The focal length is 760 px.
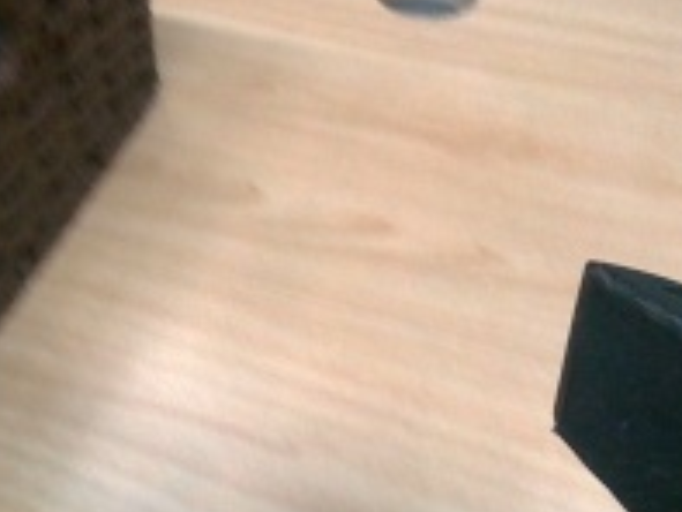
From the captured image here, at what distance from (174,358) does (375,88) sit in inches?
6.22

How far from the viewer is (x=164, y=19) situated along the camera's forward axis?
35.6cm

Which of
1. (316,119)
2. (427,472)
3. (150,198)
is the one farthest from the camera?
(316,119)

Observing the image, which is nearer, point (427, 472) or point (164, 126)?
point (427, 472)

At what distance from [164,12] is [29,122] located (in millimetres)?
162

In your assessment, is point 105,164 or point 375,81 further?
point 375,81

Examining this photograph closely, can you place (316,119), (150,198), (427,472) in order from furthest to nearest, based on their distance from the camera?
(316,119)
(150,198)
(427,472)

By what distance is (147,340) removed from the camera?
23.1 centimetres

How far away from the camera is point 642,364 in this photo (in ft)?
0.293

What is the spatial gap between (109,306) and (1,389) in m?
0.044

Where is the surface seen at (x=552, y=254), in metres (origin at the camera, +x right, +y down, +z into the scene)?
(0.069, 0.000, 0.272)

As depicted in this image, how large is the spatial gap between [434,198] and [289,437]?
11.2cm

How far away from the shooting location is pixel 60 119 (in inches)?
9.24

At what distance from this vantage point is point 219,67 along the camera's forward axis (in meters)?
0.332

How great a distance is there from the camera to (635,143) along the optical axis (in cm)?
31.6

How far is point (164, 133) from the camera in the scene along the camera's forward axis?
0.299m

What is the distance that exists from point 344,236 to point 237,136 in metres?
0.067

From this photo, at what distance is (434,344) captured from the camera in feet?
0.794

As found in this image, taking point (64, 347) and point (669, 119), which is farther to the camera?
point (669, 119)

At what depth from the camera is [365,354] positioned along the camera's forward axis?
0.237m

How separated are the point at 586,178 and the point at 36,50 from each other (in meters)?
0.201

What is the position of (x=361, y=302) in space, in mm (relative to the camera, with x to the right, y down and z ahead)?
(6, 15, 250)

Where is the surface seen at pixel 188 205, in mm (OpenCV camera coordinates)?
(-56, -18, 272)
